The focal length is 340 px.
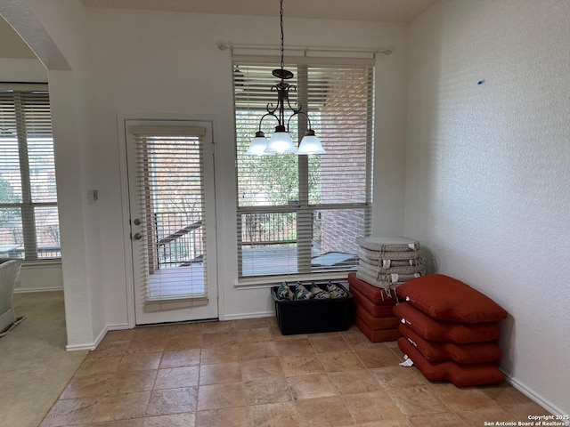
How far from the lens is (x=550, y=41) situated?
196 centimetres

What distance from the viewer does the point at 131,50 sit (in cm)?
304

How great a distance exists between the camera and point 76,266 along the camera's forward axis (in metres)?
2.77

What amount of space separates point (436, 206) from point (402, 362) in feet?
4.54

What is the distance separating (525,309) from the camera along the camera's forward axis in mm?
2186

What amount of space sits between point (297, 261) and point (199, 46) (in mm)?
2283

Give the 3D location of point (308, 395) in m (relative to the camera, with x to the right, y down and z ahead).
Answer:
(0.16, 1.20, 2.23)

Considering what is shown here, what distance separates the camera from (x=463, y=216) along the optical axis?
2.72m

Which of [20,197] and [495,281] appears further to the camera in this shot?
[20,197]

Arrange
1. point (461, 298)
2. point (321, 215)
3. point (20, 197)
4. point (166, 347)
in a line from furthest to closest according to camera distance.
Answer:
point (20, 197), point (321, 215), point (166, 347), point (461, 298)

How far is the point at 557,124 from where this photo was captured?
1934 mm

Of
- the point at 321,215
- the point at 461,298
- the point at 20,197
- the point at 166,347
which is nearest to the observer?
the point at 461,298

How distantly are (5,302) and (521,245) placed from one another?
4.38 m

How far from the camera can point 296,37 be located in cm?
324

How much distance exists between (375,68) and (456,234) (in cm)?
183

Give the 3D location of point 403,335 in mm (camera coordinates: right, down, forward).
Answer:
(992, 1029, 2838)

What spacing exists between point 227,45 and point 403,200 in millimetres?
2343

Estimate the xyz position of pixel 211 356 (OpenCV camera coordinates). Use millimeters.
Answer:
(-596, 1159, 2738)

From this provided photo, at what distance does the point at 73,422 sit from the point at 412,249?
2735 millimetres

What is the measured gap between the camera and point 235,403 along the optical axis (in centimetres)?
216

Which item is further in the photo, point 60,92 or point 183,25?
point 183,25

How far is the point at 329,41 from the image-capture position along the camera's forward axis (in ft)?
10.8

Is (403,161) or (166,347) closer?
(166,347)
